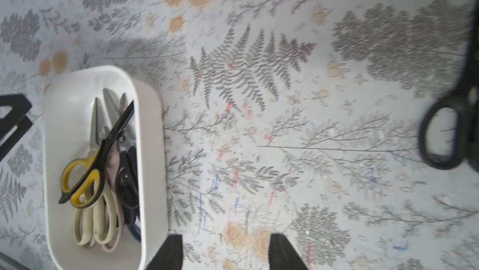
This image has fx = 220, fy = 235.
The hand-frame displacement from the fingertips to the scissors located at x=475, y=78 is 0.224 meters to the right, 0.029 meters up and 0.135 meters forward.
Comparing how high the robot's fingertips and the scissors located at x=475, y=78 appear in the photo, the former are lower.
